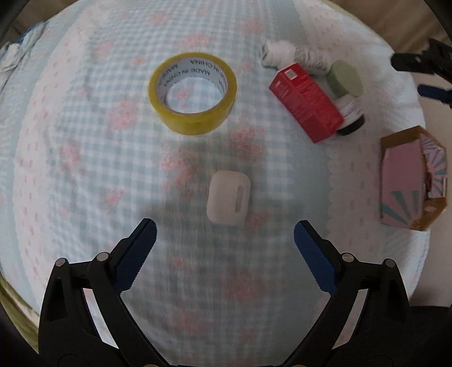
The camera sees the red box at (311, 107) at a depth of 17.7 centimetres.
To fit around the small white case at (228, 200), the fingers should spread 4.5 centimetres.
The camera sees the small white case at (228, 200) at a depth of 18.8 centimetres.
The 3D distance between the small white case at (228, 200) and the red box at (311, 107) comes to 14.6 centimetres.
